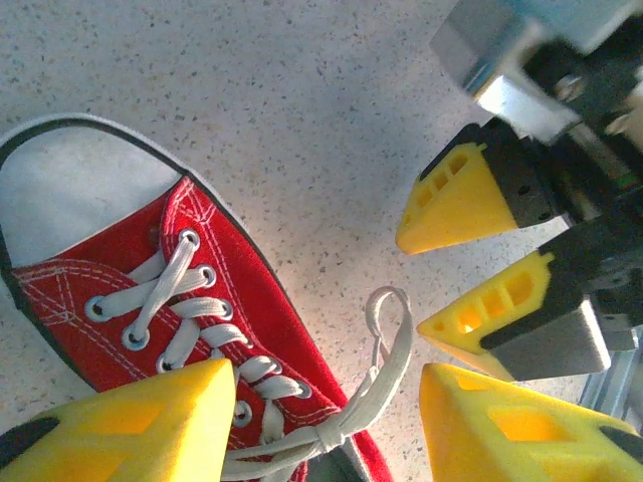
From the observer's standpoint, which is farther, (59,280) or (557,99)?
(59,280)

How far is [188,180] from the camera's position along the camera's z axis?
0.165 meters

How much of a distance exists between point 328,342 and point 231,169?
0.363 feet

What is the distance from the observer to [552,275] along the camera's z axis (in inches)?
5.01

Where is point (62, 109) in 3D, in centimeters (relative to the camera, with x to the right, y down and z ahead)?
(-12.1, -6.1, 18.1)

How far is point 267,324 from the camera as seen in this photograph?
17.3 cm

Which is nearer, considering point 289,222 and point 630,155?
point 630,155

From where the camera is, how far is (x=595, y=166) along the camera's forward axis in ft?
0.448

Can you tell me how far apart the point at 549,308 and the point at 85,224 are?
160 mm

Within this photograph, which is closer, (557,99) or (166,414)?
(166,414)

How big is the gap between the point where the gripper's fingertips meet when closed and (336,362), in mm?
133

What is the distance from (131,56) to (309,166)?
111mm

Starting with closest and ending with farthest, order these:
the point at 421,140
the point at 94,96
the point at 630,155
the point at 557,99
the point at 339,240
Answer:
the point at 557,99 < the point at 630,155 < the point at 94,96 < the point at 339,240 < the point at 421,140

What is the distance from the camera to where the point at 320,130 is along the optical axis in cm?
24.6

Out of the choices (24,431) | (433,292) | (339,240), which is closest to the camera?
(24,431)

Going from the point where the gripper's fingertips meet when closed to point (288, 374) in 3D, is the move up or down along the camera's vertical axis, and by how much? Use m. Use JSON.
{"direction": "down", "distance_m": 0.019}

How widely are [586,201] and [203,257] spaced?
0.481 ft

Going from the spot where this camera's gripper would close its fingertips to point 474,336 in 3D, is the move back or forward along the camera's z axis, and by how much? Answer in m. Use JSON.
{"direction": "forward", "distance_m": 0.051}

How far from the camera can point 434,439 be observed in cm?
8.3

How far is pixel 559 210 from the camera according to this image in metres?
0.187

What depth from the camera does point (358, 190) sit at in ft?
0.821

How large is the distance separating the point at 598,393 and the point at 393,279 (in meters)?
0.227

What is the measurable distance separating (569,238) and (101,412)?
137 mm

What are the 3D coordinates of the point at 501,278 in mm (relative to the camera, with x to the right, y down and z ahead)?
(66, 14, 142)

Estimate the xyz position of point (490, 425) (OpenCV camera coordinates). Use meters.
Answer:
(0.028, 0.031, 0.064)

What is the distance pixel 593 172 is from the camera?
13.6cm

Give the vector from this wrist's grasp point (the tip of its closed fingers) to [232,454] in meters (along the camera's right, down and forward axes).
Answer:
(-0.031, 0.038, 0.037)
